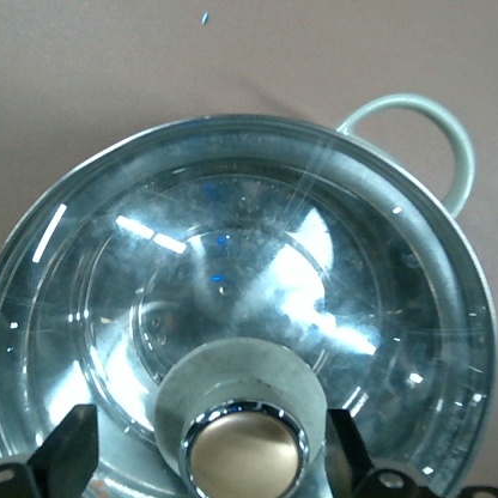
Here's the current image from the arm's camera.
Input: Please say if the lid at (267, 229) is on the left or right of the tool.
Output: right
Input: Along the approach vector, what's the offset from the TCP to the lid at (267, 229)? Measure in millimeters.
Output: 139
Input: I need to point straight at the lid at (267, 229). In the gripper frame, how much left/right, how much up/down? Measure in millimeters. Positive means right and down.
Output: 27, -72
